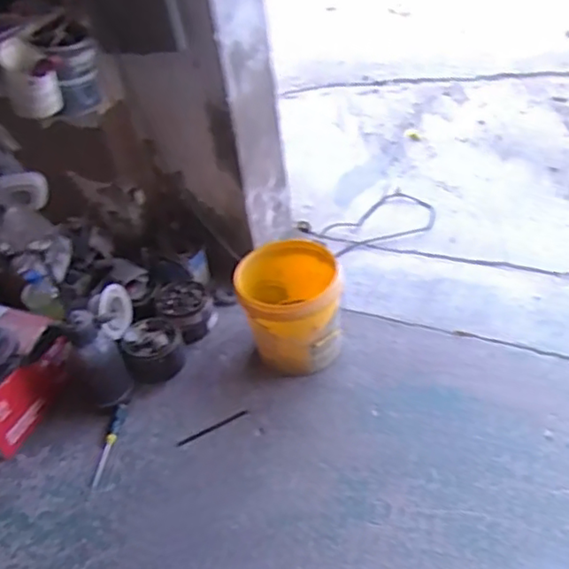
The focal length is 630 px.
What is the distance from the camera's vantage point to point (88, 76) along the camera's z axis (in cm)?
142.1

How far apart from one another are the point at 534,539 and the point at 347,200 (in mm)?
1446

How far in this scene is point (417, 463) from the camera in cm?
137.8

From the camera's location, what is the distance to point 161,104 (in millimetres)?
1642

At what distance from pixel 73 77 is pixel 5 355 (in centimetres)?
66.6

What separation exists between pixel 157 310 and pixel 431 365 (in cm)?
75.1

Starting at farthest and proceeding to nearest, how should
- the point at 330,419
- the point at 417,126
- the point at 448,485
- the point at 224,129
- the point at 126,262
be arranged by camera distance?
1. the point at 417,126
2. the point at 126,262
3. the point at 224,129
4. the point at 330,419
5. the point at 448,485

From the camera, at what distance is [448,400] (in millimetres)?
1483

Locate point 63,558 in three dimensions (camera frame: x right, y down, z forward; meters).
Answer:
(-0.463, 0.575, 1.300)

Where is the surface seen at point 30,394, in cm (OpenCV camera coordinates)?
(-62.7, 27.1, 154.6)

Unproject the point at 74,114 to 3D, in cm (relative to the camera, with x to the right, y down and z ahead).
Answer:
(-47.6, -38.5, 143.8)

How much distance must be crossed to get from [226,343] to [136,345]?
23.7 cm

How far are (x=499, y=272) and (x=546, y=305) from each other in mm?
210

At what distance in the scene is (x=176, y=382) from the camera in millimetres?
1631

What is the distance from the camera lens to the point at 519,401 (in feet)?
4.770

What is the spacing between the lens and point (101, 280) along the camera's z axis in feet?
5.779

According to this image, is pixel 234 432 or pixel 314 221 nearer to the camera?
pixel 234 432

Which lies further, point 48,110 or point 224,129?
point 224,129

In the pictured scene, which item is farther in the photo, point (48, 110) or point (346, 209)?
point (346, 209)

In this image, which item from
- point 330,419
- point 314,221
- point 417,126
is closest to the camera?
point 330,419

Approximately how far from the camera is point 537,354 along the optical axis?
5.109 feet

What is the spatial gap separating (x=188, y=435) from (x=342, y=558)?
0.476 m

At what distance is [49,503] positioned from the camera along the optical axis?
142.4 centimetres
